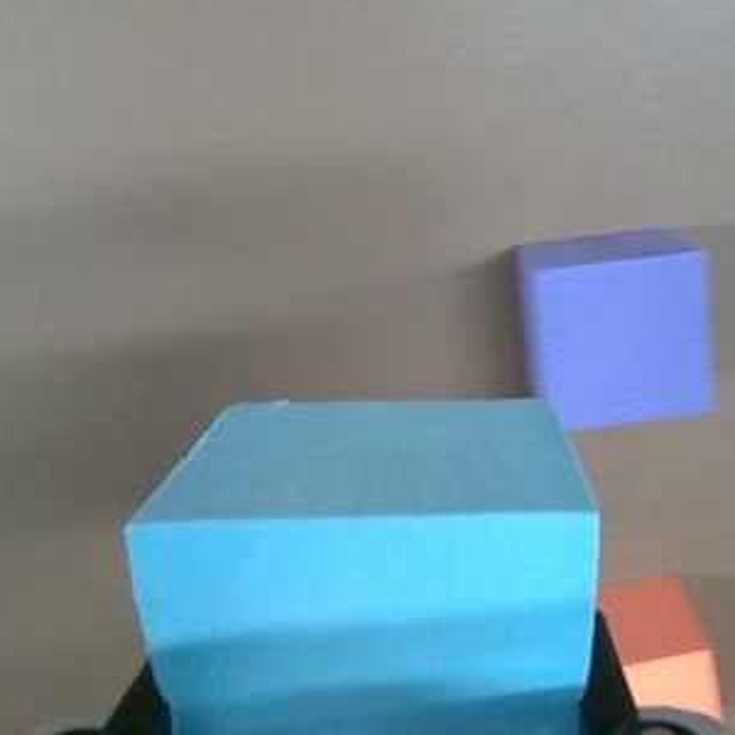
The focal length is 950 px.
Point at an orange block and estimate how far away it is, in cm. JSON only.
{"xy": [660, 640], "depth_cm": 37.4}
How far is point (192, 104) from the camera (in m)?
0.37
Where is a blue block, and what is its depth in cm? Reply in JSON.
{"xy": [366, 574], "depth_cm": 12.0}
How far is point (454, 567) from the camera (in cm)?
12.0
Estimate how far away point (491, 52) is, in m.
0.36
